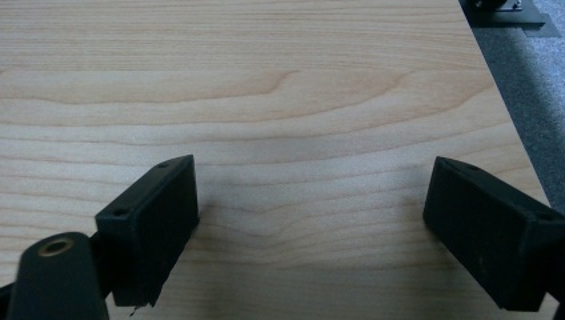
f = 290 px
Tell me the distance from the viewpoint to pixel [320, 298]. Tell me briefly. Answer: Looks like 9.0cm.
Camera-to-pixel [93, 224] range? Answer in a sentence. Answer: It's roughly 10.0cm from the lens.
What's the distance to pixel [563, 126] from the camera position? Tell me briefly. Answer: About 76.0cm.
